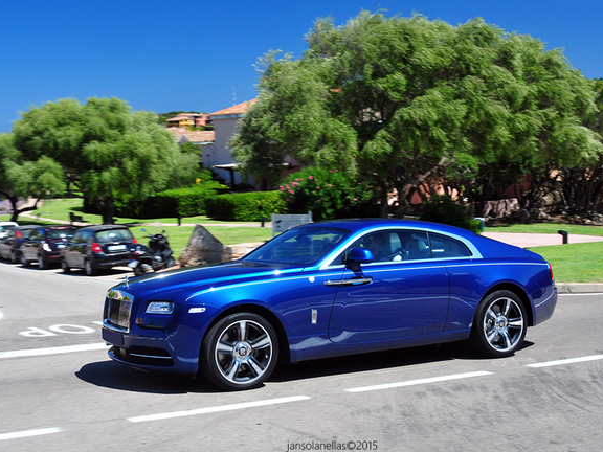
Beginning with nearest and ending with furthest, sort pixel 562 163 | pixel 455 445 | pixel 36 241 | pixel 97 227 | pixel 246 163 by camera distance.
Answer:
pixel 455 445 → pixel 97 227 → pixel 36 241 → pixel 562 163 → pixel 246 163

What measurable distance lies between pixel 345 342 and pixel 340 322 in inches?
8.6

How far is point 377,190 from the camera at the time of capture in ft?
84.9

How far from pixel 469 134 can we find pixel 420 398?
20.3 metres

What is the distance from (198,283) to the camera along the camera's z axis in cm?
589

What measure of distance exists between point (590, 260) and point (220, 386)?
14421 millimetres

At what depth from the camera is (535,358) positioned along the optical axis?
724 cm

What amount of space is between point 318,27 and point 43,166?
62.7 ft

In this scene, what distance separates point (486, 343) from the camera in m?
7.08

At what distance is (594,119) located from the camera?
3684 centimetres

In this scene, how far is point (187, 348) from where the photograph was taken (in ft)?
18.7

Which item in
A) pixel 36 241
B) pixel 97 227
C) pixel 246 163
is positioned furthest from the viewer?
pixel 246 163

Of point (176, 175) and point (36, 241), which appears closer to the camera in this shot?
point (36, 241)

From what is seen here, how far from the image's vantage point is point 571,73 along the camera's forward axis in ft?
110

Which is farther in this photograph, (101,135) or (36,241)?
(101,135)

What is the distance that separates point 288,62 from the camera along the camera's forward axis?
2556 centimetres

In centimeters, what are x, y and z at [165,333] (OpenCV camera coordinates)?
(-118, 94, 570)

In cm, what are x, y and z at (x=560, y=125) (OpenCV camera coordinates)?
(1231, -480, 3125)

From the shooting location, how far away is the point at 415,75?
75.3 ft

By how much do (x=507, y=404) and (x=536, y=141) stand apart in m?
27.3

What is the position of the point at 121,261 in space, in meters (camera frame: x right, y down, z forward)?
(-5.30, 1.03, 19.25)

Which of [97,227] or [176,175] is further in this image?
[176,175]

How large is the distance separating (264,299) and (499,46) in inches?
945
